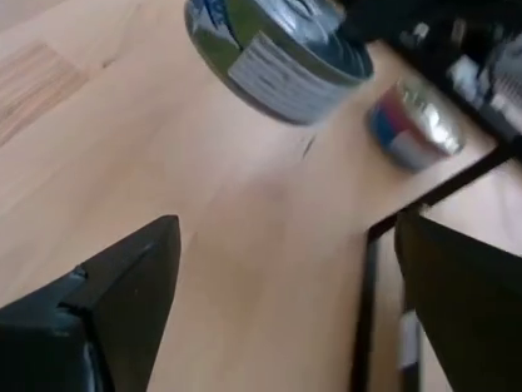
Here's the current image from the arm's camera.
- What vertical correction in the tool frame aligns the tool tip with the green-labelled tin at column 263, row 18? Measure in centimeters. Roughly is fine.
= 5 up
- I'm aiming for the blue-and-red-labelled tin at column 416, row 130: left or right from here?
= right
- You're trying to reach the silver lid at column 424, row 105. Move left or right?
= right
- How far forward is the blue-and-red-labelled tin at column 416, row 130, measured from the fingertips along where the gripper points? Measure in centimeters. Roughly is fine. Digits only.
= 23
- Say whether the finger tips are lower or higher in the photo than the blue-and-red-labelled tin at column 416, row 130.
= Lower.
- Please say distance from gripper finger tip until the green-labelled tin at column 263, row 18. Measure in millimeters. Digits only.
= 84
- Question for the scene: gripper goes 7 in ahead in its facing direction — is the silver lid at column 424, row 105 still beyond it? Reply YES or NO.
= YES.
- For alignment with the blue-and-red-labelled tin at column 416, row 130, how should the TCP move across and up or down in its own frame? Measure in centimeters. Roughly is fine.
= 13 to the right, 3 down
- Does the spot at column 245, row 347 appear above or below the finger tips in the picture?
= Below.
